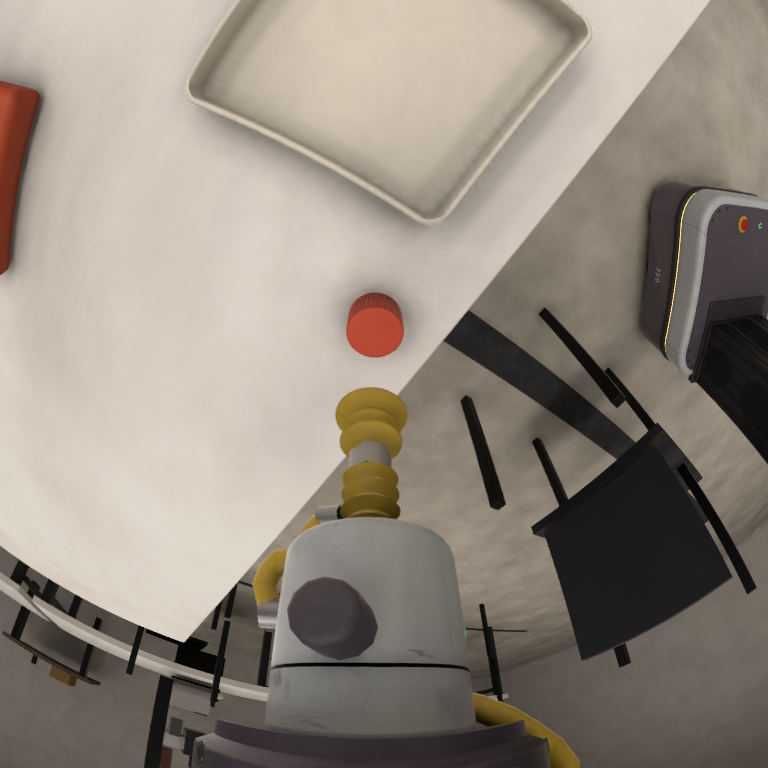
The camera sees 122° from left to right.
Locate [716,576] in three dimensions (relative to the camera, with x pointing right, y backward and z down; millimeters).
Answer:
(605, -386, 351)

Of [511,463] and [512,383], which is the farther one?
[511,463]

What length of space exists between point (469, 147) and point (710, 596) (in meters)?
5.673

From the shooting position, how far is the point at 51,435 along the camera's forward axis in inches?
9.43

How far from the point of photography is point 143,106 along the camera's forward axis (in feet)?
0.370

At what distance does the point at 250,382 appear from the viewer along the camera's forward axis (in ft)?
0.689

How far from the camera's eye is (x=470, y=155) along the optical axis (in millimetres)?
134

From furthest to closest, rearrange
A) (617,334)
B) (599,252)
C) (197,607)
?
(617,334) > (599,252) > (197,607)

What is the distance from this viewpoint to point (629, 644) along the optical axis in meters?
3.304

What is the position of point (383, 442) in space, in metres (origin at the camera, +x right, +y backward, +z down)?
(0.000, -0.109, 0.018)

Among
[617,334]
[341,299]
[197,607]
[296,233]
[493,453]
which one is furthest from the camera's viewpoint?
[493,453]

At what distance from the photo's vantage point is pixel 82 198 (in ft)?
0.442

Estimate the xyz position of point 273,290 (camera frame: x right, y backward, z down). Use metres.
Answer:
(-0.058, -0.177, -0.049)

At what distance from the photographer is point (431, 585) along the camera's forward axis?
59 mm

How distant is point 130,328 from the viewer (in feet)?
0.606

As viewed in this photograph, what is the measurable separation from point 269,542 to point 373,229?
11.76 inches

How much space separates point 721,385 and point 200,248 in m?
1.180

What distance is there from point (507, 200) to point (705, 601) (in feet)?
18.550

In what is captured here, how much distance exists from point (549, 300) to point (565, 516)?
2.010 feet

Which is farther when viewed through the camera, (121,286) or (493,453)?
(493,453)

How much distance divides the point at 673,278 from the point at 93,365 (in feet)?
3.882

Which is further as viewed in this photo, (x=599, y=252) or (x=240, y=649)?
(x=240, y=649)

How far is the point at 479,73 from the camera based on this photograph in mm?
112
